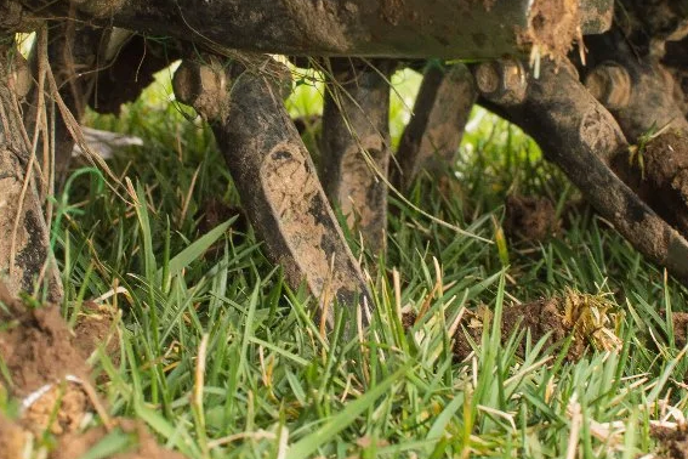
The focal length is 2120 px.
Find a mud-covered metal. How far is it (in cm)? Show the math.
Pixel: (340, 10)
Edge pixels: (78, 5), (597, 18)
Size in pixels = sqrt((597 - 78)**2 + (18 - 5)**2) = 519 px
Physical size ~ 13.9 cm
Distance from the camera = focal length * physical size / size in pixels = 2120 * 13.9 / 519 = 56.8 cm
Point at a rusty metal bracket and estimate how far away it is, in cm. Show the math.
Pixel: (277, 180)
Edge pixels: (204, 61), (356, 319)
Size in pixels = sqrt((356 - 204)**2 + (319 - 61)**2) = 299 px
Physical size ~ 9.8 cm
Distance from the camera = focal length * physical size / size in pixels = 2120 * 9.8 / 299 = 69.5 cm
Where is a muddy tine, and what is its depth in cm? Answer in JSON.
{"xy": [609, 192], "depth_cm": 72.9}
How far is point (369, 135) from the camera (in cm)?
78.0
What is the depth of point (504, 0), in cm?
52.0
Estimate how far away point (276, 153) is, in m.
0.70
